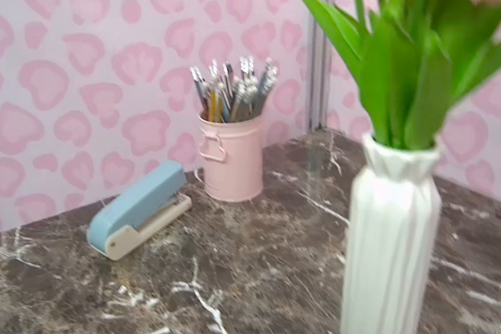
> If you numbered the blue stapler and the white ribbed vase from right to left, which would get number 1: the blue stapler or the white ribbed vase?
the white ribbed vase
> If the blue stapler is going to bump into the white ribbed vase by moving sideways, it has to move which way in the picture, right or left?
right
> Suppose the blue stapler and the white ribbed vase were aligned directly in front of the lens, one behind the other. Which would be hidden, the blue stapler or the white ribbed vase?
the blue stapler
